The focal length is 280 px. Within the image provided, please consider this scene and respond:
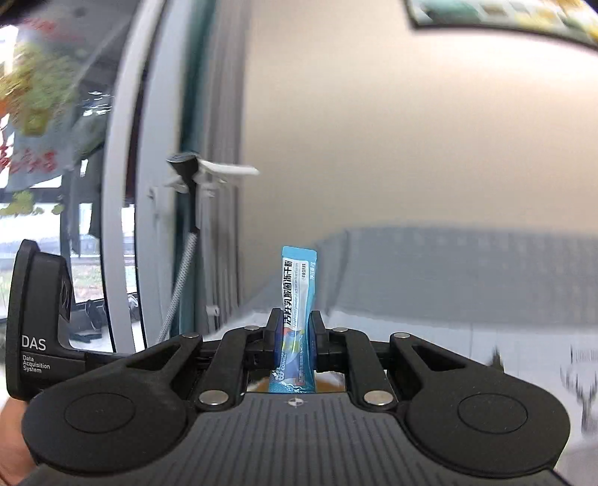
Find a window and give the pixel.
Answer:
(45, 186)

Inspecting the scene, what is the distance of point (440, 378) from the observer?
0.200ft

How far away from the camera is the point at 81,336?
5.560 feet

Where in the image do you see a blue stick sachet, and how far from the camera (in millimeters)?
(296, 299), 146 millimeters

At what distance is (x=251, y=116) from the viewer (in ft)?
3.775

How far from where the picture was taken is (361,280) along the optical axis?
721 millimetres

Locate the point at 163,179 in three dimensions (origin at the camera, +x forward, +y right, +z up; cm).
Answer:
(103.9, -56.3, 30.3)

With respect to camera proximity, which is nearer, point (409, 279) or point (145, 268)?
point (409, 279)

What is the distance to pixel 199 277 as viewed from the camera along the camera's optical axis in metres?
0.964

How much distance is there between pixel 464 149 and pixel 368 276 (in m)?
0.521

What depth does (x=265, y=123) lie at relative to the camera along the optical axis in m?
1.120

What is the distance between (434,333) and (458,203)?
428 millimetres

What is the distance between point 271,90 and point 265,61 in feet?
0.603

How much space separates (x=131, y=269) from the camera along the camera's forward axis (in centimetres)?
103.5

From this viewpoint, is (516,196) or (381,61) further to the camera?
(381,61)

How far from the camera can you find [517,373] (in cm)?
45.1

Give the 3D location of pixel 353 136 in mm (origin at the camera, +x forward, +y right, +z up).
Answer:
(934, 198, 416)

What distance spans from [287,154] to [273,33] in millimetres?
660

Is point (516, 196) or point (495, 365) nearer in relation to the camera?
point (495, 365)
